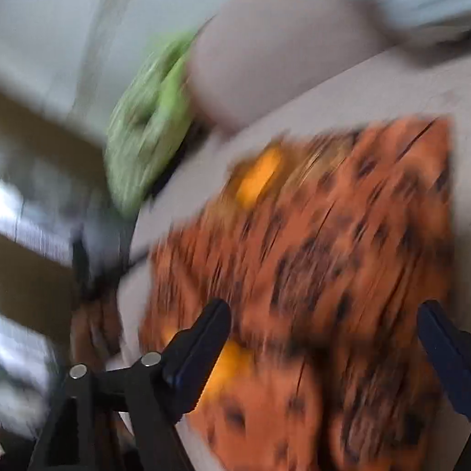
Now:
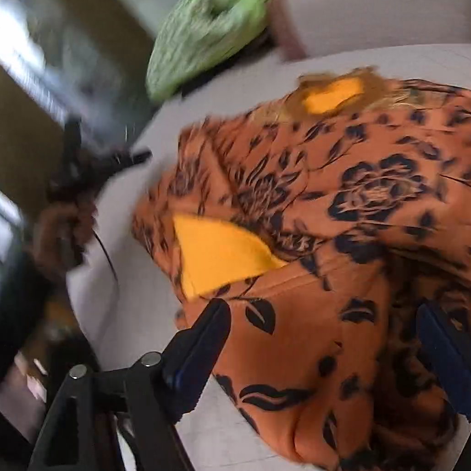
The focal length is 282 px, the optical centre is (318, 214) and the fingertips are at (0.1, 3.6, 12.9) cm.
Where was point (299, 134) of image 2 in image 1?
[239, 230]
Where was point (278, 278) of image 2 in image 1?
[242, 377]
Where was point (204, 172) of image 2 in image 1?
[178, 285]
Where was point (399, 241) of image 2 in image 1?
[328, 325]
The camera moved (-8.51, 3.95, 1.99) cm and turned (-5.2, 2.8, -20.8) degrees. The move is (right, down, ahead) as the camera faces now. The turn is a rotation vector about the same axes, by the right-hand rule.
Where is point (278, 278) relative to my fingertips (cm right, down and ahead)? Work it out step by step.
Match in image 1: (242, 377)
Lens distortion: too large to triangulate
Depth ≈ 18.0 cm
Right of the camera = (x - centre x) * depth / focal length = (278 - 318) * 18.0 / 282 = -2.6 cm
Down from the camera = (y - centre y) * depth / focal length = (278 - 214) * 18.0 / 282 = 4.1 cm
From the fingertips = (right, down, depth) - fingertips = (-2.6, 4.1, 18.0) - (0.1, 3.6, 12.9) = (-2.7, 0.5, 5.1) cm
Between the fingers? no
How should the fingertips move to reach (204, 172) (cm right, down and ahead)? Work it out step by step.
Match in image 1: (178, 285)
Lens distortion: too large to triangulate
Depth ≈ 30.4 cm
Right of the camera ≈ -13.2 cm
Down from the camera ≈ -4.8 cm
From the fingertips = (right, down, depth) - fingertips = (-13.2, -4.8, 30.4) - (0.1, 3.6, 12.9) = (-13.3, -8.4, 17.5) cm
Between the fingers? no
